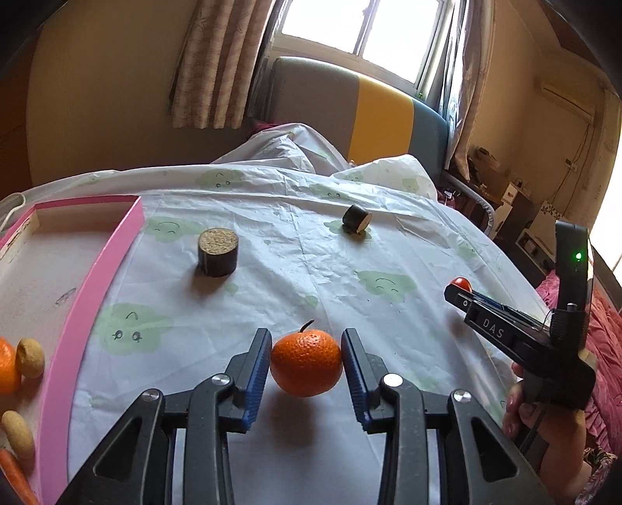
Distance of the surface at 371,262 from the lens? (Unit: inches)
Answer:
10.3 in
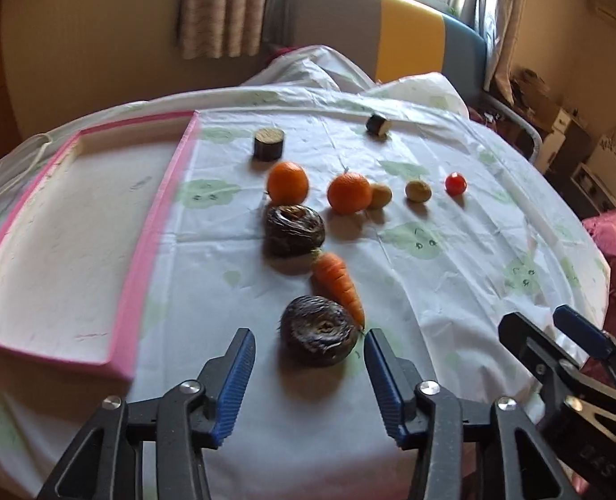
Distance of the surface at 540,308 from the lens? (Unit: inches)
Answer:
7.6 in
